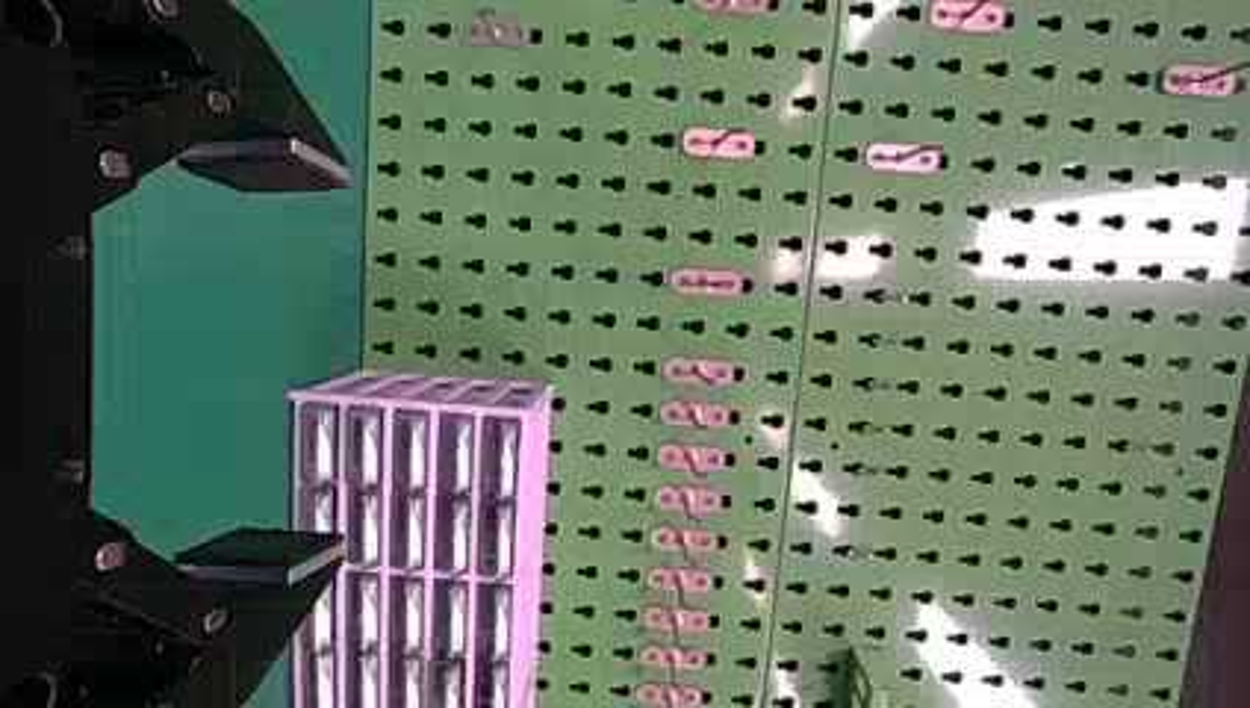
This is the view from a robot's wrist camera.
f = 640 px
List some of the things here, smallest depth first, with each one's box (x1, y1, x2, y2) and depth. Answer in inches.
green pegboard: [366, 0, 1250, 708], 25.9 in
pink pegboard hook: [1162, 62, 1250, 97], 26.4 in
pink pegboard hook: [663, 357, 740, 386], 26.6 in
pink pegboard hook: [657, 442, 734, 475], 26.7 in
pink pegboard hook: [660, 401, 734, 431], 26.8 in
pink pegboard hook: [654, 487, 722, 519], 26.9 in
pink pegboard hook: [867, 142, 946, 174], 27.1 in
pink pegboard hook: [652, 528, 719, 555], 27.1 in
pink pegboard hook: [684, 127, 758, 162], 27.2 in
pink pegboard hook: [646, 566, 713, 596], 27.3 in
pink pegboard hook: [643, 605, 713, 634], 27.6 in
pink pegboard hook: [669, 268, 749, 298], 28.0 in
pink pegboard hook: [640, 646, 708, 673], 28.0 in

